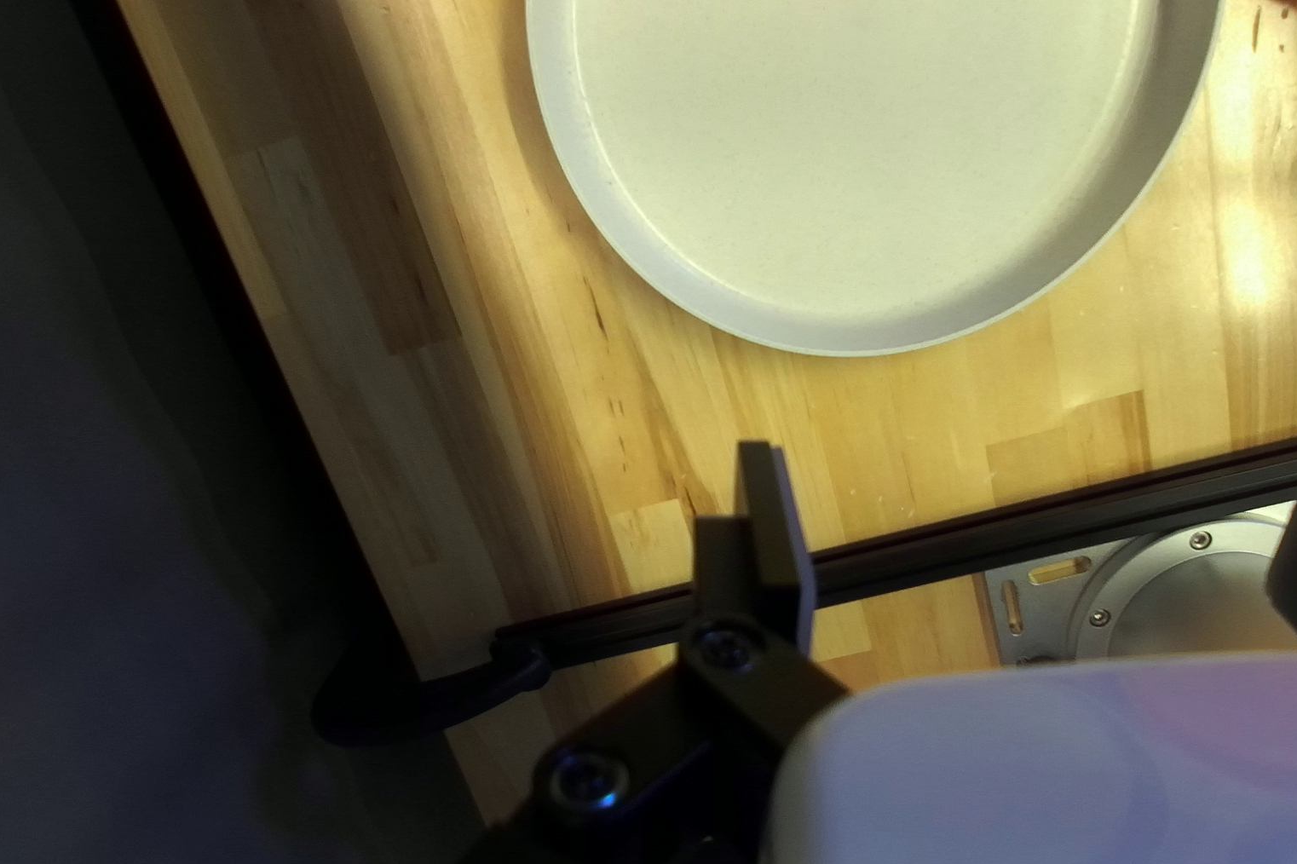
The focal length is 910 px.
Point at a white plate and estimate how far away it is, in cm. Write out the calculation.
Position in the image: (856, 164)
Edges: (568, 177), (1151, 177)
Size in the image = 1151 - 568 = 583 px
True size ≈ 22.5 cm
Distance = focal length * true size / size in the image = 910 * 22.5 / 583 = 35.1 cm
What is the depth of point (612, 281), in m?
0.385
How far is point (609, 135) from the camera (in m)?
0.358
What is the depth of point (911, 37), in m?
0.346
